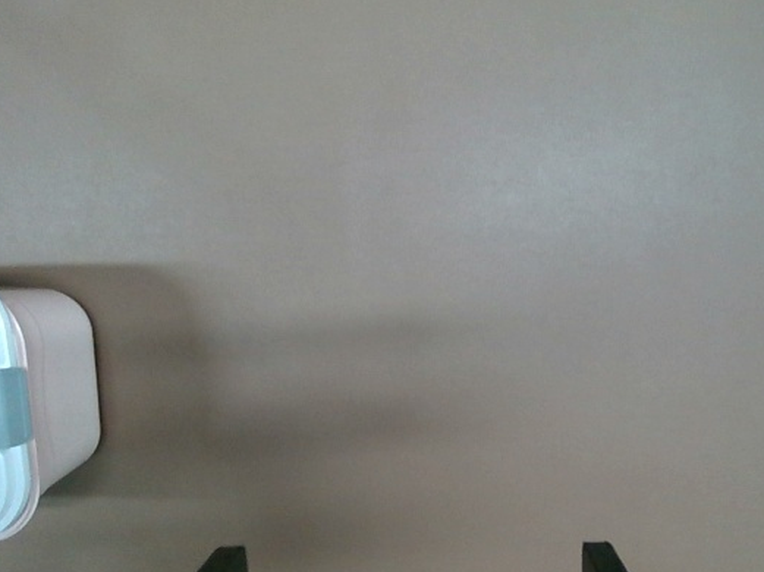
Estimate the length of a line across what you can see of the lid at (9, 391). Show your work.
Physical size ≈ 19.5 cm
Endpoints: (9, 313), (9, 534)
Size in the image = 534 - 313 = 221 px
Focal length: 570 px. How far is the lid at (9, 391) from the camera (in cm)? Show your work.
Distance = focal length · physical size / size in the image = 570 · 19.5 / 221 = 50.3 cm
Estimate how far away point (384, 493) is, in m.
0.635
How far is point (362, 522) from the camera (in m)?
0.642
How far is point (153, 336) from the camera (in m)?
0.612
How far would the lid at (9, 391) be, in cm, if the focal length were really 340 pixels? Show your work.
Distance = focal length · physical size / size in the image = 340 · 19.5 / 221 = 30.0 cm
